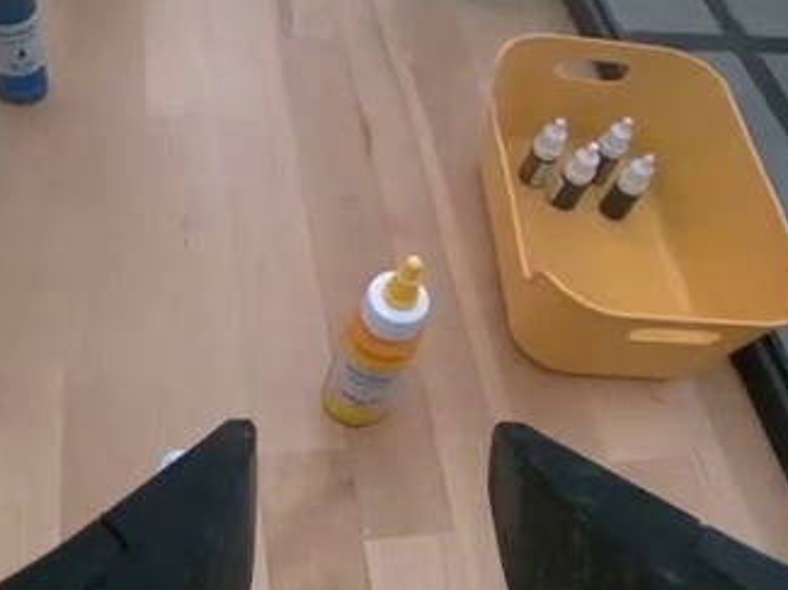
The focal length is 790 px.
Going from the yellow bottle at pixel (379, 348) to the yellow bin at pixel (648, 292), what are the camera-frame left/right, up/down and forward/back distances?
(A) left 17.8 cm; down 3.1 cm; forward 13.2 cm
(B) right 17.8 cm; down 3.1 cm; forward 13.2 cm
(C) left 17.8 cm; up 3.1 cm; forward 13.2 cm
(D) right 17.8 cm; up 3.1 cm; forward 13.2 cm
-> D
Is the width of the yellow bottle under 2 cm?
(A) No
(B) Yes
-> A
